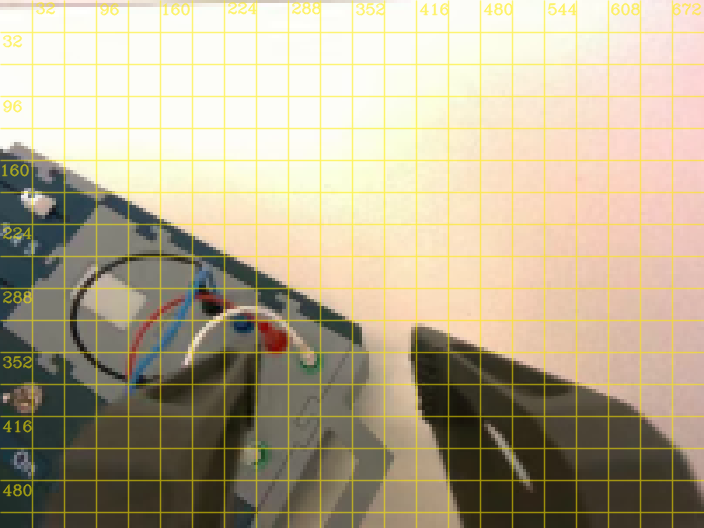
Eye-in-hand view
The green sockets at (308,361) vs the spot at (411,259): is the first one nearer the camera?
yes
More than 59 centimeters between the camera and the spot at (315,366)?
no
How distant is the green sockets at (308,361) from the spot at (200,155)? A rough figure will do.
26 centimeters
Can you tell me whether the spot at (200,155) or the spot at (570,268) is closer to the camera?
the spot at (570,268)
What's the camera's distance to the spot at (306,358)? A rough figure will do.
26 centimeters
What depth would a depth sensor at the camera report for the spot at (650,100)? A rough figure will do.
43 centimeters
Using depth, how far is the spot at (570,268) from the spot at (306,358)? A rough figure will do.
23 centimeters
